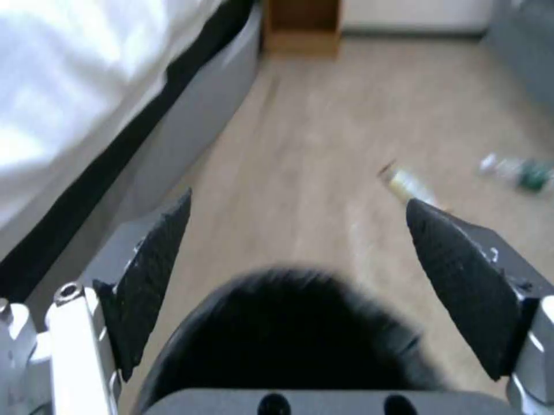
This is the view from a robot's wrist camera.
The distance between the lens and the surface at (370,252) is 68.8 centimetres.
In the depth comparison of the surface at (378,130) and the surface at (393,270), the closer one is the surface at (393,270).
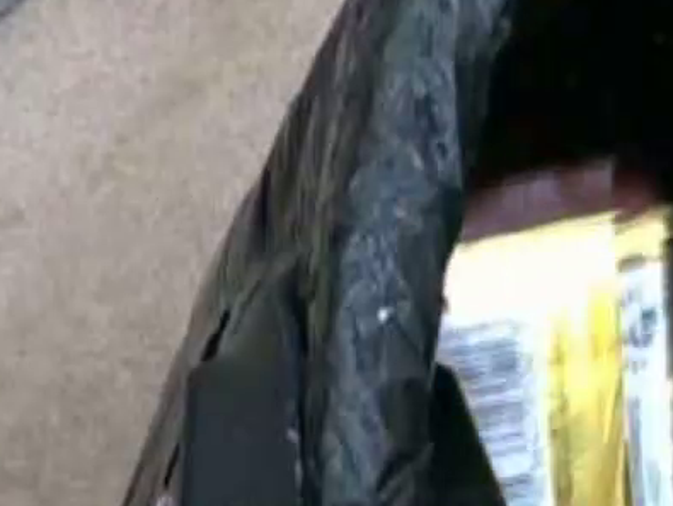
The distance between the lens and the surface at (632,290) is 18.1 centimetres.
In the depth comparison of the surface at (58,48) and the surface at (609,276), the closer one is the surface at (609,276).
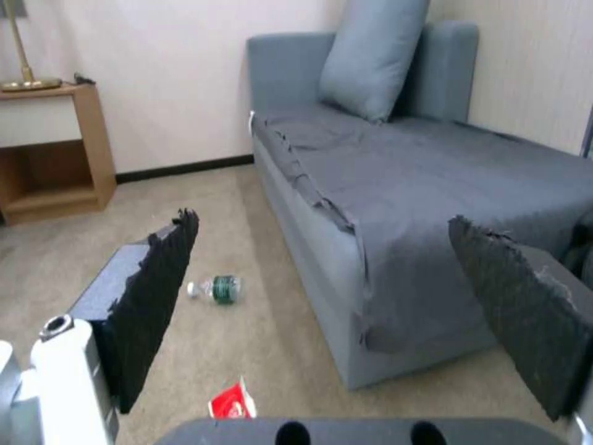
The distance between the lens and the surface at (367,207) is 61.7 centimetres.
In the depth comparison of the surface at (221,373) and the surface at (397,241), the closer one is the surface at (397,241).
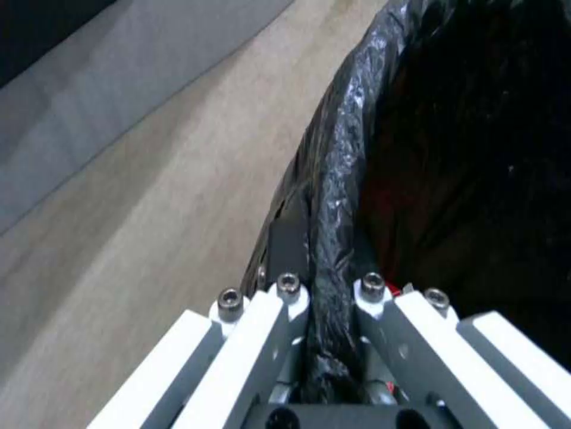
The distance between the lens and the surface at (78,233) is 43.6 centimetres.
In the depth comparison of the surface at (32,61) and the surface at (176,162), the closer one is the surface at (32,61).
